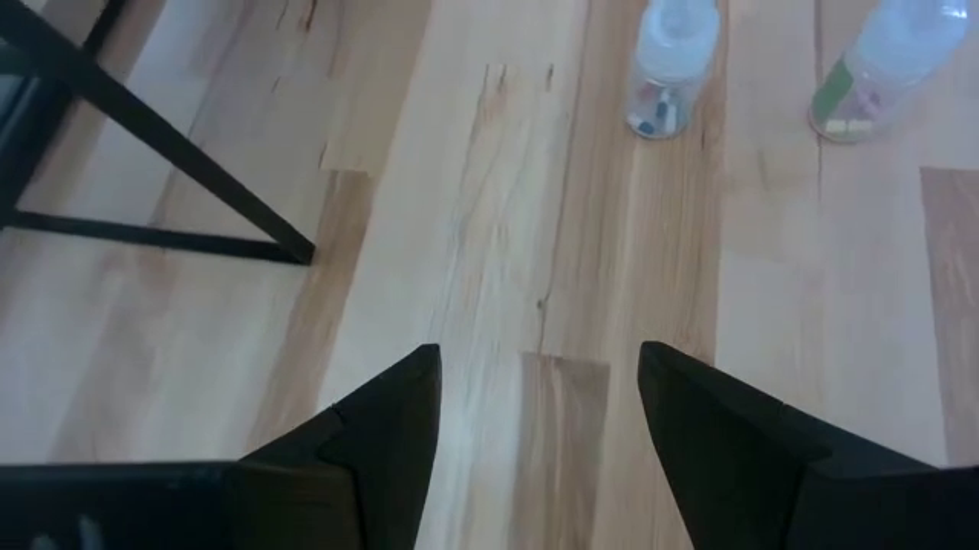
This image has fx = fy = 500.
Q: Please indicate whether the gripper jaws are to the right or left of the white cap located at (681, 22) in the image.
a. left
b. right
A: a
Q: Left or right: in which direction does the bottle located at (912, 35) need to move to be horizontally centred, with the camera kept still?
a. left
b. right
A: a
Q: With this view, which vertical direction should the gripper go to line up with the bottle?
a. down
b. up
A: b
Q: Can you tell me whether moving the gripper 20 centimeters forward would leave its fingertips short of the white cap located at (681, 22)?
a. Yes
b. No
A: b
